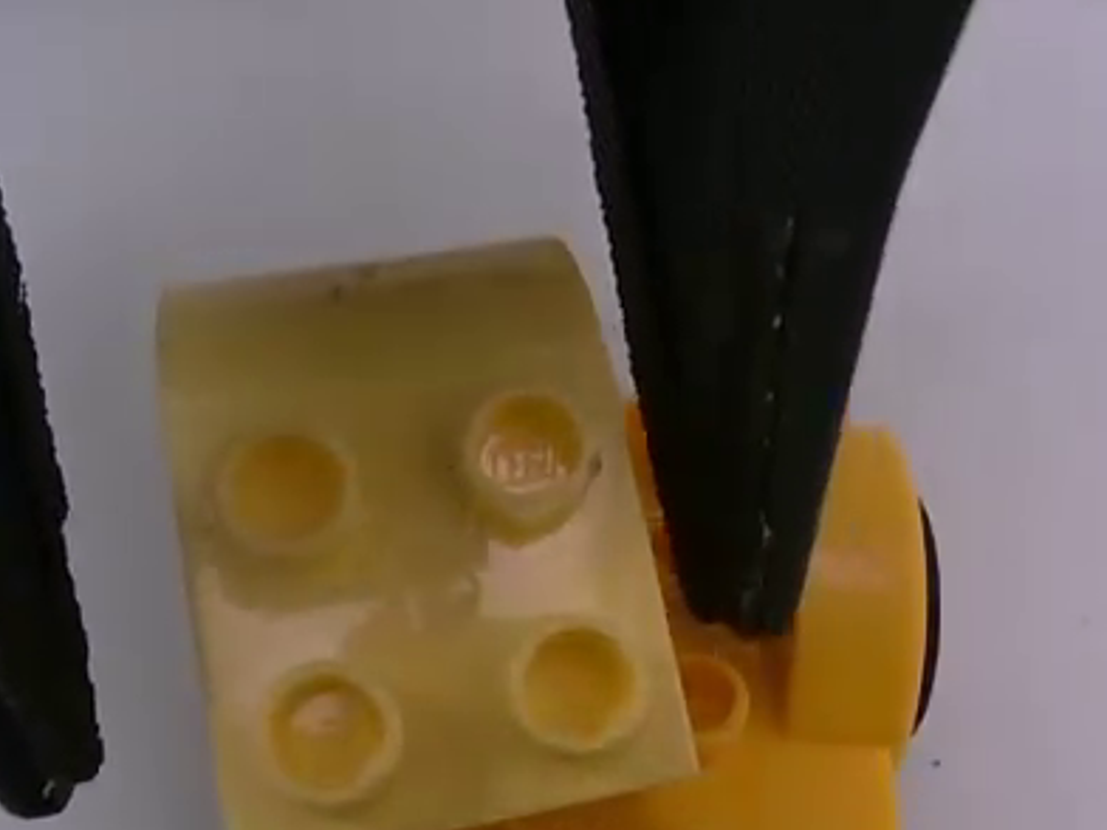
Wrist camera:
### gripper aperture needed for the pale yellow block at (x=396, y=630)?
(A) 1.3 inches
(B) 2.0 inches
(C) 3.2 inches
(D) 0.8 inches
A

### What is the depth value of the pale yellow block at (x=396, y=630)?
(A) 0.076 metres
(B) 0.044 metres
A

